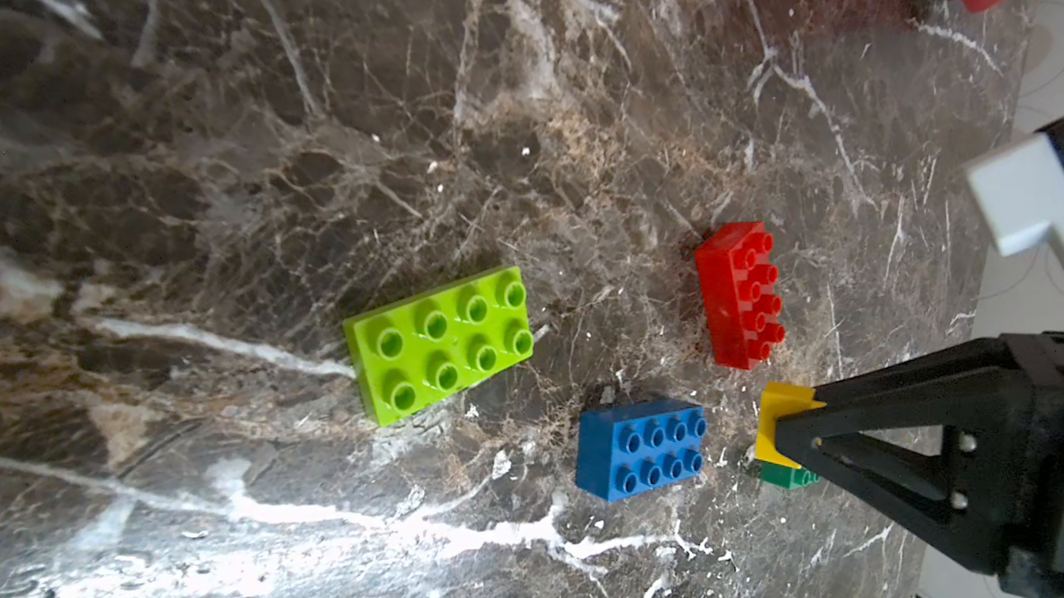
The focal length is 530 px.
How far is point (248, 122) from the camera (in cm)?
13.8
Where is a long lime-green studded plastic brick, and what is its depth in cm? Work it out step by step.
Position in the image: (442, 339)
Edges: (426, 292), (460, 389)
Span in pixels = √((460 - 426)² + (389 - 292)²) = 103 px
Physical span ≈ 3.1 cm
Depth = focal length · physical span / span in pixels = 530 · 3.1 / 103 = 16.0 cm
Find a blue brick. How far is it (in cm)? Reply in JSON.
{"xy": [638, 445], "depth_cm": 21.9}
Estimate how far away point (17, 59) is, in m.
0.110
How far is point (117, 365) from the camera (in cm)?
12.8
